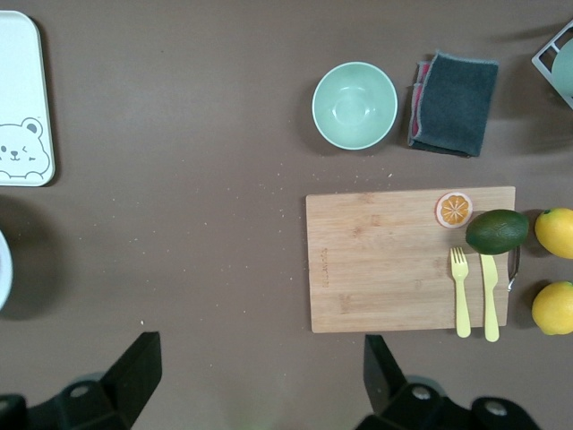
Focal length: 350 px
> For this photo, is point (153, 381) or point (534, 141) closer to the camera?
point (153, 381)
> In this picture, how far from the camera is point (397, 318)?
23.0 inches
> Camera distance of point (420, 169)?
21.7 inches
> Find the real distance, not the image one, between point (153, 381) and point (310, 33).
20.5 inches
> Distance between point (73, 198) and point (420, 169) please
22.8 inches
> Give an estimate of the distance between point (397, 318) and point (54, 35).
28.2 inches
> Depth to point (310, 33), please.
20.6 inches
